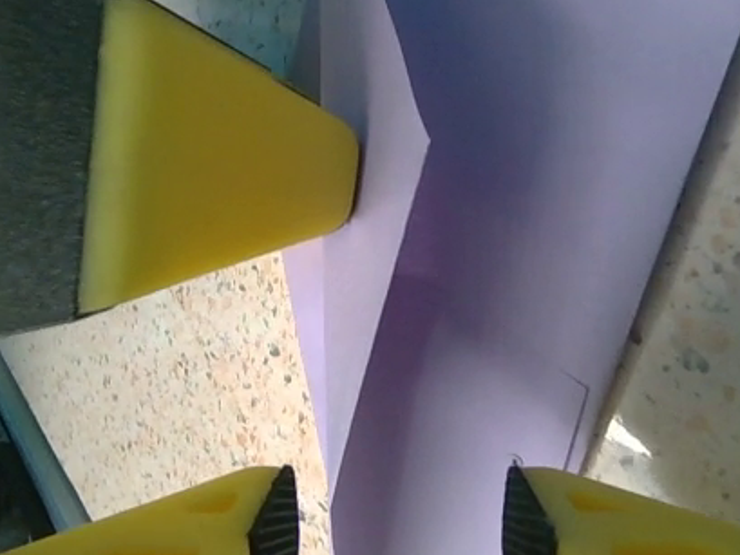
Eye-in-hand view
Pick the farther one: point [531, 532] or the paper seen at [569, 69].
The paper seen at [569, 69] is deeper.

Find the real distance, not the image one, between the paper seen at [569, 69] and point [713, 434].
It comes to 0.055 m.

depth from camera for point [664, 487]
Close to 0.098 m.

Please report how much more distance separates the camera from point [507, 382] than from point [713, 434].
That's about 0.026 m.

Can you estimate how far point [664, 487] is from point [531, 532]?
Looks like 0.030 m.

